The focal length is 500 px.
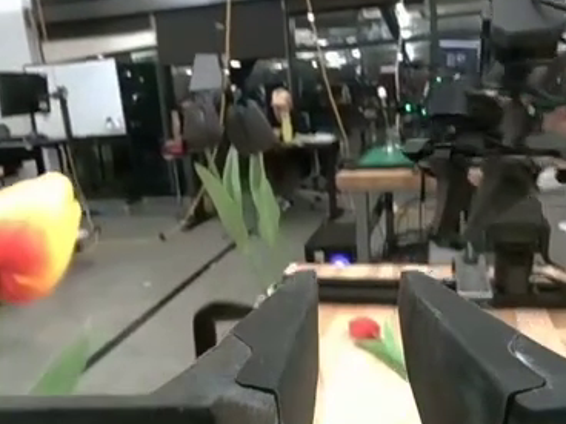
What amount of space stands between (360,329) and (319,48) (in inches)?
173.78

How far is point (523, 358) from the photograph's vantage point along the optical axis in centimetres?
6.5

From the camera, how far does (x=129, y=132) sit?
540.4 cm

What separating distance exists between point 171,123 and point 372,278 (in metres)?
4.59

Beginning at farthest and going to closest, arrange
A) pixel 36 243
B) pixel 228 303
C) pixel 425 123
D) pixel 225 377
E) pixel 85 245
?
pixel 85 245 > pixel 228 303 > pixel 425 123 > pixel 36 243 > pixel 225 377

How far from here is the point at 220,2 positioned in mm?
4853

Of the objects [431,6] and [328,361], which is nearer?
[328,361]

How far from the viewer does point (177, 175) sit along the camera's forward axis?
5230 millimetres

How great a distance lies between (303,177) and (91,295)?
2.07m

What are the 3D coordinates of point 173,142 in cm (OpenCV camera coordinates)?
(-105.0, -67.4, 486.5)

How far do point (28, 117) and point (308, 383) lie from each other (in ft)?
14.93

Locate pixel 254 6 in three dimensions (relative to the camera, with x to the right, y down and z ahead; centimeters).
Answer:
(-26.7, -197.7, 479.9)

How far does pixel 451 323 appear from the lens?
0.256ft

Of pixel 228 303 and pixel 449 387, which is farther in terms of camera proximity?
pixel 228 303

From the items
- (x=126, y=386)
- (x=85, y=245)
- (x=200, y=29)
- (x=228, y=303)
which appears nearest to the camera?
(x=228, y=303)

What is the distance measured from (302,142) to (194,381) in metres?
4.03

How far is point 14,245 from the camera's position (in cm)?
14.6

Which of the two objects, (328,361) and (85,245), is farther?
(85,245)

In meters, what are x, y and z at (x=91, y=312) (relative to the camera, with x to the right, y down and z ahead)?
(-1.141, 0.603, 3.050)

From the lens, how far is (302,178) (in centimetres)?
455.7

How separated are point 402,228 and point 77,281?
230.6cm

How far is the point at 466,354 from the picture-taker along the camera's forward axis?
0.07 metres

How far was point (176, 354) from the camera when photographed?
2461 mm
